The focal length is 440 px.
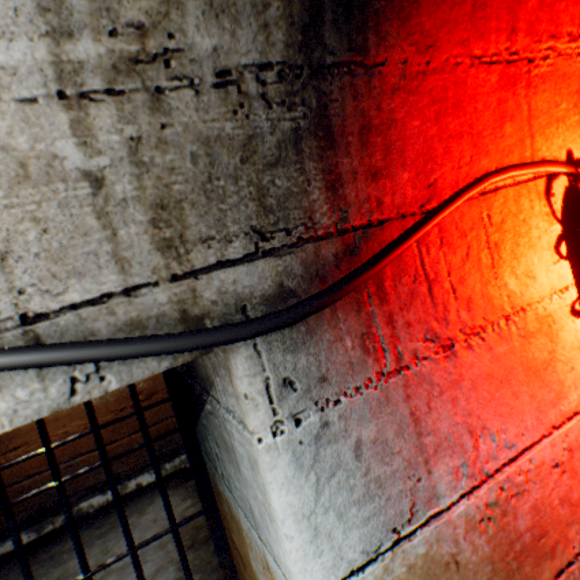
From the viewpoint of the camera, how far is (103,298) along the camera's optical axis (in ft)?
2.43

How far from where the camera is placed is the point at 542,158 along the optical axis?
3.78 feet

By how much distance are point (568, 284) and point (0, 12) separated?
140 cm

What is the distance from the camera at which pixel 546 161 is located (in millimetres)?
1144

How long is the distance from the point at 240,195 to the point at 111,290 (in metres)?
0.27

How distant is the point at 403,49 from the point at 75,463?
568 cm

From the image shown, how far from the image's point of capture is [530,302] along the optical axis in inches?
45.3

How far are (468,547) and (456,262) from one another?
66 centimetres

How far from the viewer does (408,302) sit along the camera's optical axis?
1.00 metres

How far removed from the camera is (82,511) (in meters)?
5.27

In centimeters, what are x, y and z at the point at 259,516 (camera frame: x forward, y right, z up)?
(107, -6, -51)

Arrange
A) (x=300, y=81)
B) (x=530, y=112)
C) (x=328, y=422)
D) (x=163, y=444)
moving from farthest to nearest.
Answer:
(x=163, y=444) → (x=530, y=112) → (x=328, y=422) → (x=300, y=81)

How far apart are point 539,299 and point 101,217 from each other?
43.2 inches

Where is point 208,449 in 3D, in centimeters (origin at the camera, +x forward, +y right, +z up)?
(163, -28, -55)

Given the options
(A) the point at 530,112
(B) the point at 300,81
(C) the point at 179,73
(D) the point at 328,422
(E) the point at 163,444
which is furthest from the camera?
(E) the point at 163,444

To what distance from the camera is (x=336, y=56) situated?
0.81 m

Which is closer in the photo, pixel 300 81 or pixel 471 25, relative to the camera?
pixel 300 81

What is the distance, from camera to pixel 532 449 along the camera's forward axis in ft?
3.74

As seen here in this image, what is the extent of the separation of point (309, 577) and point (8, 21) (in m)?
1.05

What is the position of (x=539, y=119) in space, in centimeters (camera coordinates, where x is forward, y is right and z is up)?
(112, 70, 47)

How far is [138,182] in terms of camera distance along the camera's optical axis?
73 cm

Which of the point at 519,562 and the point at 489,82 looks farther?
the point at 519,562

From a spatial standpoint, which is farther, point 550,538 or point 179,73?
point 550,538
